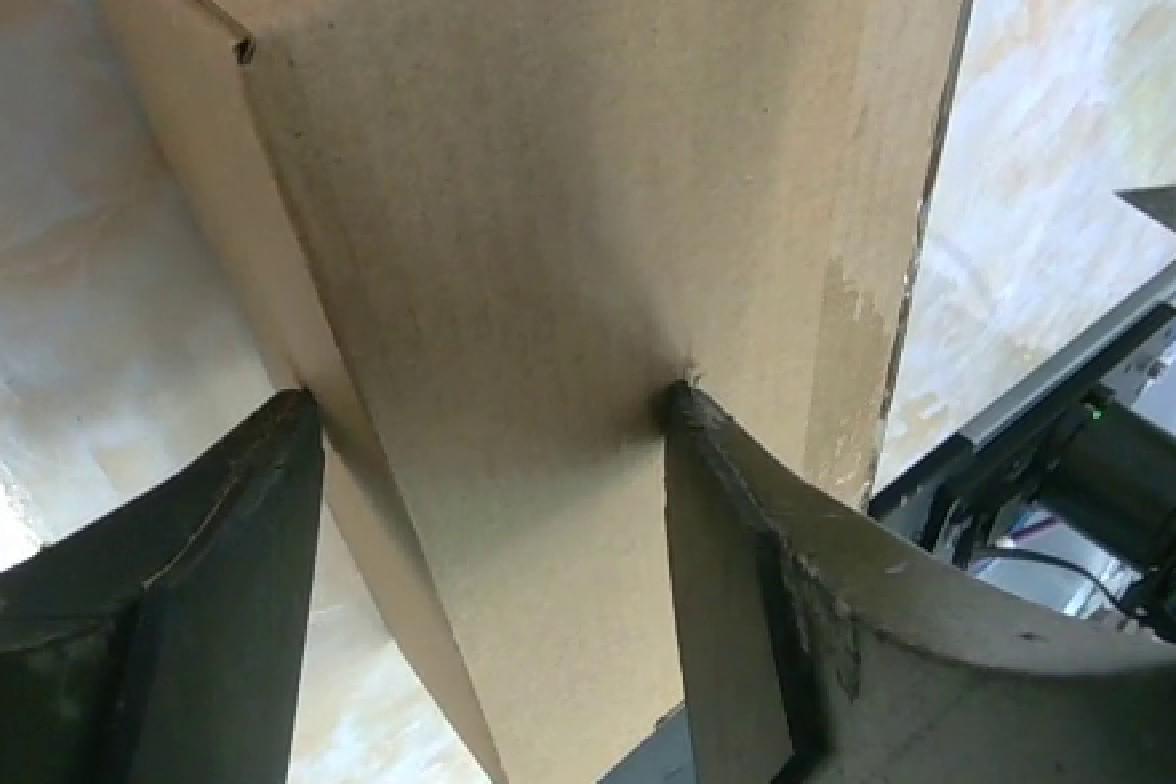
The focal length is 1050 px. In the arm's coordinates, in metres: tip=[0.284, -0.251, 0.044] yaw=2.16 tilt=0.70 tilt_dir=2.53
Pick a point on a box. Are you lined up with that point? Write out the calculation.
Box: at (537, 4)
Spot straight below the gripper: (489, 418)
Gap right in the image ≈ -0.010 m (as if seen from straight overhead; perspective puts the point's pixel right of the landing spot)
Gap up in the image ≈ 0.071 m
Image right, in the arm's axes = (cos(yaw), sin(yaw)) = (cos(2.16), sin(2.16)) = (-0.556, 0.831)
Image up, in the arm's axes = (-sin(yaw), cos(yaw)) = (-0.831, -0.556)
Move = gap right × image right + gap up × image up = -0.010 × (-0.556, 0.831) + 0.071 × (-0.831, -0.556) = (-0.053, -0.048) m
New position = tip + move = (0.284, -0.251) + (-0.053, -0.048) = (0.231, -0.299) m
Length of the move = √((-0.053)² + (-0.048)²) = 0.072 m
Lined up (within 0.02 m)? 0.072 ≥ 0.02, so no
